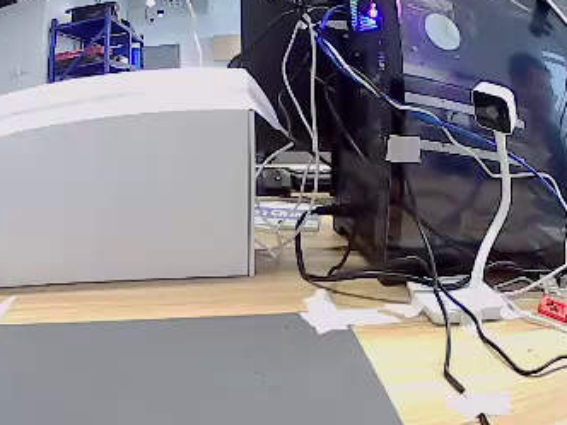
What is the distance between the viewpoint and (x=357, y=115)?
0.553m

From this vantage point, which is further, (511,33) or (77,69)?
(77,69)

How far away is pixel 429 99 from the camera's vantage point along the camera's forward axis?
479mm

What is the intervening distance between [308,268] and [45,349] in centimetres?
30.4

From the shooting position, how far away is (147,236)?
1.641ft

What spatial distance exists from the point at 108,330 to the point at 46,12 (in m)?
3.479

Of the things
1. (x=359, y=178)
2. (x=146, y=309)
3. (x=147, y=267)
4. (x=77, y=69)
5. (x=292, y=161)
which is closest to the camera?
(x=146, y=309)

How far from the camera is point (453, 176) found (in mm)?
508

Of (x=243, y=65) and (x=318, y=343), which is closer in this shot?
(x=318, y=343)

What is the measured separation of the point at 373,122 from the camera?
1.688 ft

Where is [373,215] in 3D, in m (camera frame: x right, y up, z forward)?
(0.103, -0.001, 0.546)

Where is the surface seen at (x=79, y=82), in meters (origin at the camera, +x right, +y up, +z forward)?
(-0.228, 0.165, 0.493)

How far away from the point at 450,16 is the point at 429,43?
6.1 centimetres

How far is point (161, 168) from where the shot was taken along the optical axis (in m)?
0.481

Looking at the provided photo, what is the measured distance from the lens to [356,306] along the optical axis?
469mm

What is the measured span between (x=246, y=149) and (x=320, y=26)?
0.214 m

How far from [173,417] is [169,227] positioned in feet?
0.791

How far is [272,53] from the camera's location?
59.7 cm

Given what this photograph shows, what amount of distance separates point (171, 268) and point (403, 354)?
0.266 m

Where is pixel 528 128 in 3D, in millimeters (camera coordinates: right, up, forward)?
(324, 133, 506)

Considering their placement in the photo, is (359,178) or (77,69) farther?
(77,69)

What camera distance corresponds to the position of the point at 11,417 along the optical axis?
0.904ft

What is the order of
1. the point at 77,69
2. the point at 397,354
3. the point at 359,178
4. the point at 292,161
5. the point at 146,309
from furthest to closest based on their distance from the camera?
the point at 77,69, the point at 292,161, the point at 359,178, the point at 146,309, the point at 397,354
